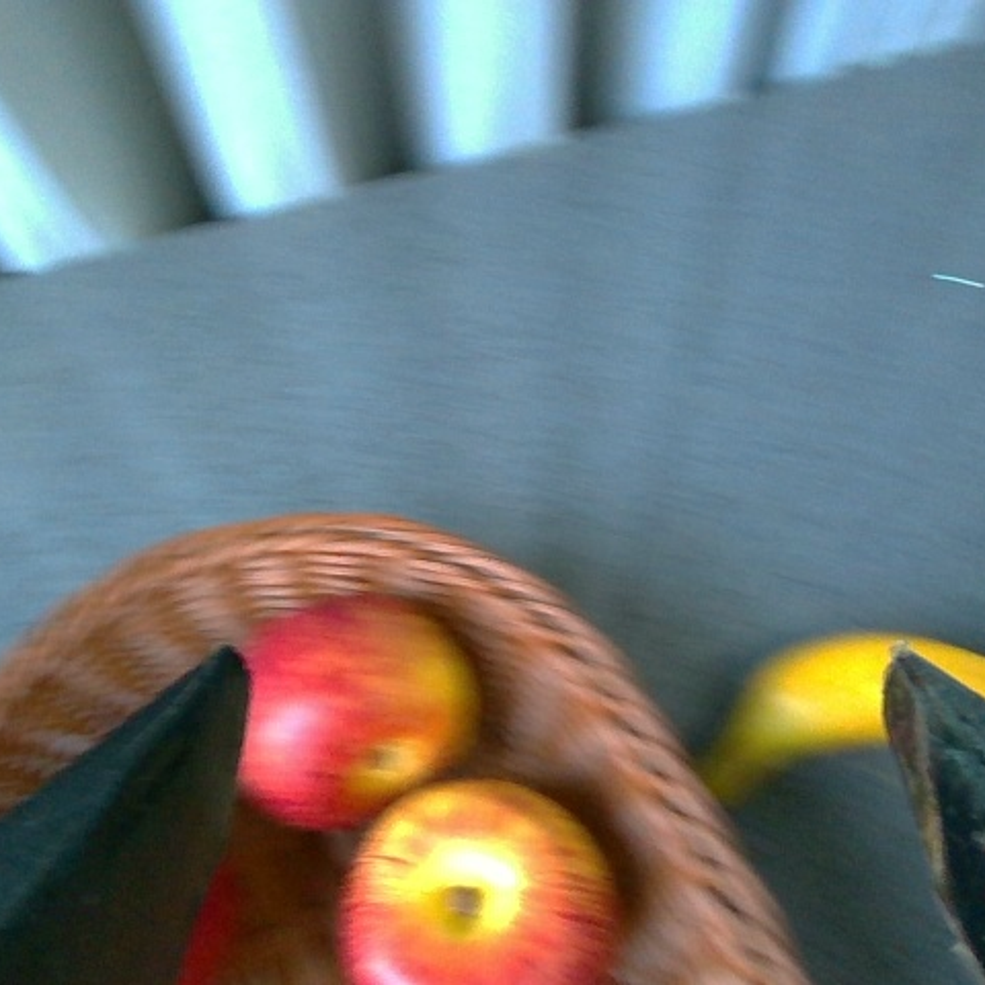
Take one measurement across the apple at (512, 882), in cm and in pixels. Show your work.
Actual size ~ 7.2 cm
Edges: (345, 882), (612, 882)
Size in the image = 612 - 345 = 267 px
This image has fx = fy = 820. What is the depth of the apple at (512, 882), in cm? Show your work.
Depth = focal length * actual size / size in the image = 820 * 7.2 / 267 = 22.1 cm
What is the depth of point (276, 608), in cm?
29.8
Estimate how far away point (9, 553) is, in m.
0.380
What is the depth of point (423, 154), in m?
0.525
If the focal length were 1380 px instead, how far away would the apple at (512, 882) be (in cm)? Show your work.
Depth = focal length * actual size / size in the image = 1380 * 7.2 / 267 = 37.2 cm
